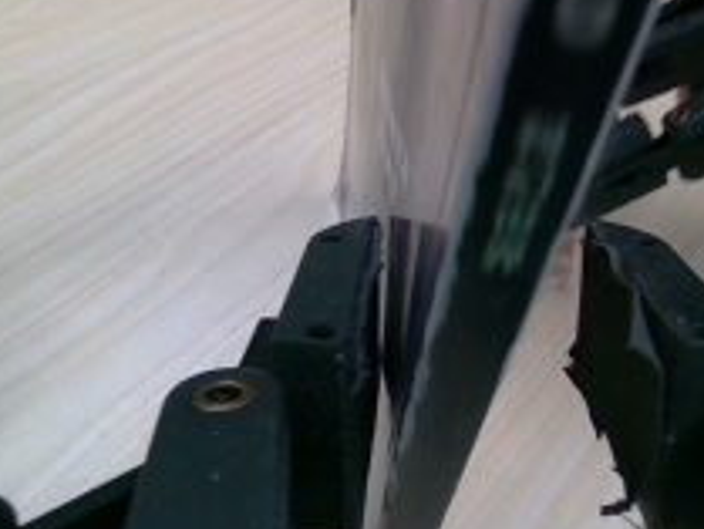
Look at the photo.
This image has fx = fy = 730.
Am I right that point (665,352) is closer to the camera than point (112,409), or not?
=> yes
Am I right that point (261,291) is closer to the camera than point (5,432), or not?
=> no
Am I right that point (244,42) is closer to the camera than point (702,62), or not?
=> no
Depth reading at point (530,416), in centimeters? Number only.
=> 24.0
